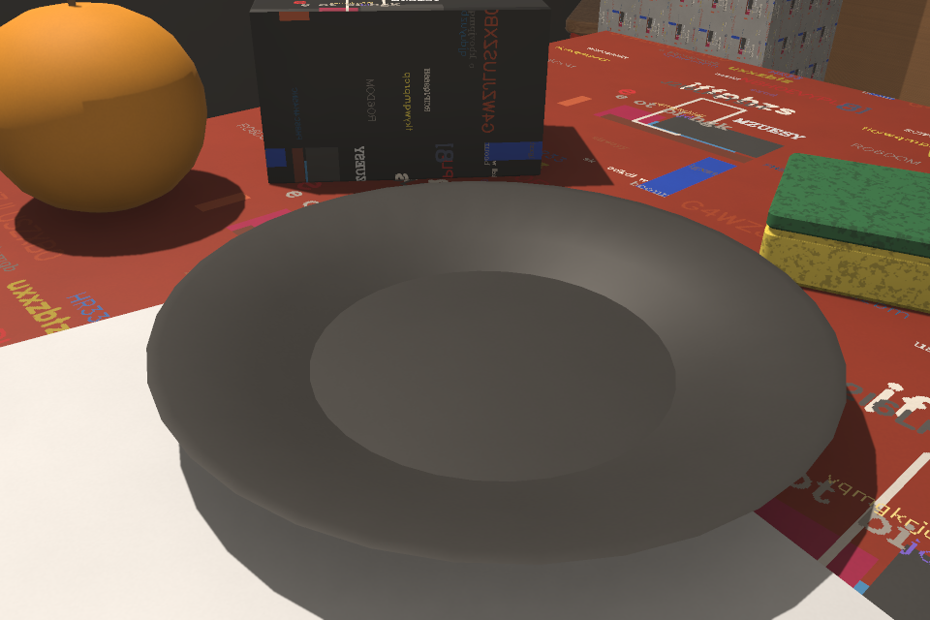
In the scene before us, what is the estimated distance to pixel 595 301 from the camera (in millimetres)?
255

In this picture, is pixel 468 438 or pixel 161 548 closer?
pixel 161 548

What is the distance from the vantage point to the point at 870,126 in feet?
1.371

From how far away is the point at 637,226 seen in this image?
0.273 metres

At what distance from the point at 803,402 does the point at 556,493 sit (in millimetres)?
62

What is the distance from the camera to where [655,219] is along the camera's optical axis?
27.3 centimetres

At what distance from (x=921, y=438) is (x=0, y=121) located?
289 millimetres

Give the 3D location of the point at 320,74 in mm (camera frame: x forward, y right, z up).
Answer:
(322, -56, 90)

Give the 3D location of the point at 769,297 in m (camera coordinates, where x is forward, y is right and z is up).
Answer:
(0.233, 0.085, 0.003)

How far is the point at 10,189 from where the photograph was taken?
33.4cm

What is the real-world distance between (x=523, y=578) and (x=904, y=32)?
2077 mm

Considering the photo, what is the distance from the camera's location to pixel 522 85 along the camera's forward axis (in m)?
0.334

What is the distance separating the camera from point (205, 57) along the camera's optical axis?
2.553m

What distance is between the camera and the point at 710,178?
355mm

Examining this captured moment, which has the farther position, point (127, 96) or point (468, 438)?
point (127, 96)

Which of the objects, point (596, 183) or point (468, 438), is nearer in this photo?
point (468, 438)

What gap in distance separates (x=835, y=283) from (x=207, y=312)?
0.193 meters

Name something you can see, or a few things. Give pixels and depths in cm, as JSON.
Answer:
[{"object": "plate", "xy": [496, 372], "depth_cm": 22.3}]
